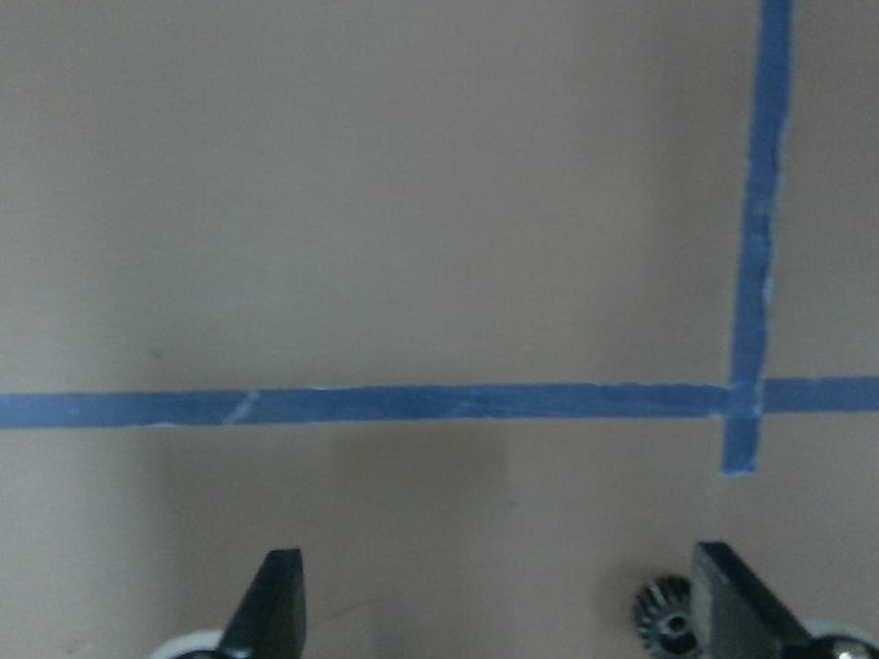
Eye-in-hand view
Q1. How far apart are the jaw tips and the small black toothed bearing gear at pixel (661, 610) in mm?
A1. around 49 mm

